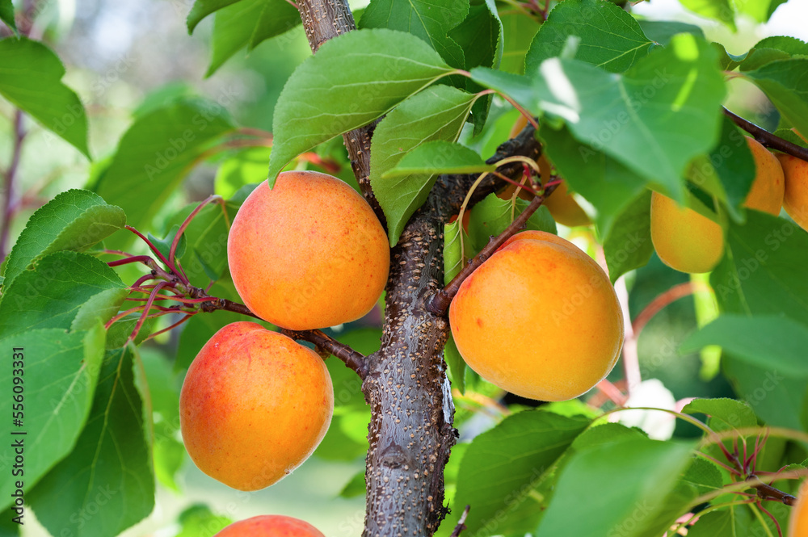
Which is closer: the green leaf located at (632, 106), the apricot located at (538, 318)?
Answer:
The green leaf.
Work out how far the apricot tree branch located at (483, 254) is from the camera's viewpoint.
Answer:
Around 28.3 centimetres.
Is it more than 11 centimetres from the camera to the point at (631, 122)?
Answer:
Yes.
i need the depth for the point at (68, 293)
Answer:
Around 27.7 centimetres.
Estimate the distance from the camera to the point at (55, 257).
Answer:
Around 27.0 centimetres.
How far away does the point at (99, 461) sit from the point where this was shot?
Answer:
Around 26.0 centimetres.
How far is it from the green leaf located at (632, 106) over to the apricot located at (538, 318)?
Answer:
Around 7.9 centimetres.
